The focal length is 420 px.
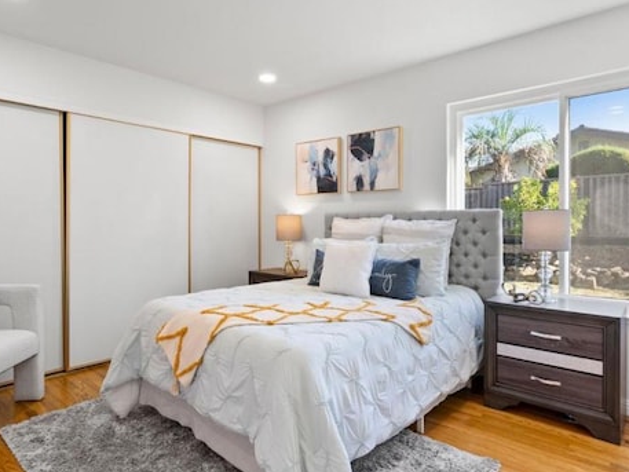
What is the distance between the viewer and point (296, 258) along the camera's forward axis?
465 centimetres

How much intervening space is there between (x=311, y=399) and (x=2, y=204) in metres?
2.77

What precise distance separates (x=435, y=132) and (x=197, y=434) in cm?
287

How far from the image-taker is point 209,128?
14.2ft

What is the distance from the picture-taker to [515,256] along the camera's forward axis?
334cm

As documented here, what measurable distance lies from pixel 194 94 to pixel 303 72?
1.17 m

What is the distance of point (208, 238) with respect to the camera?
4.38 metres

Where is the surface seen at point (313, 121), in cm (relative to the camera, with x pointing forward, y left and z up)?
(443, 2, 120)

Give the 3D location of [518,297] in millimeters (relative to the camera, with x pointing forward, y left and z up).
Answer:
(2893, -1340, -406)

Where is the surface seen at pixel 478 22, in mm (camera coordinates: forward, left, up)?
(2879, -1097, 1440)

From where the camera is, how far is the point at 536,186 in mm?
3225

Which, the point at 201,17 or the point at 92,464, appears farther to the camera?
the point at 201,17

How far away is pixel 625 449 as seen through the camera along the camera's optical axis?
2.37m

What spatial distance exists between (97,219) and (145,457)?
2093 mm

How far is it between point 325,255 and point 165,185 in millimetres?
1803

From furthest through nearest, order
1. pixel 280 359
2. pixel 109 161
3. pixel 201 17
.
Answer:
pixel 109 161 → pixel 201 17 → pixel 280 359

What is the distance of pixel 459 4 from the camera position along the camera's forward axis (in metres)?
2.63

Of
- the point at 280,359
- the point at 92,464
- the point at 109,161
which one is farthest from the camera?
the point at 109,161

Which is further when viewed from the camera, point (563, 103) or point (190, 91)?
point (190, 91)

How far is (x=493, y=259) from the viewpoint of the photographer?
3152mm

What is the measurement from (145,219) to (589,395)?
353cm

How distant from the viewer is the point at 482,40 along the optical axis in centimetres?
318

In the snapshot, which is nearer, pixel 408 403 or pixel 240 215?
pixel 408 403
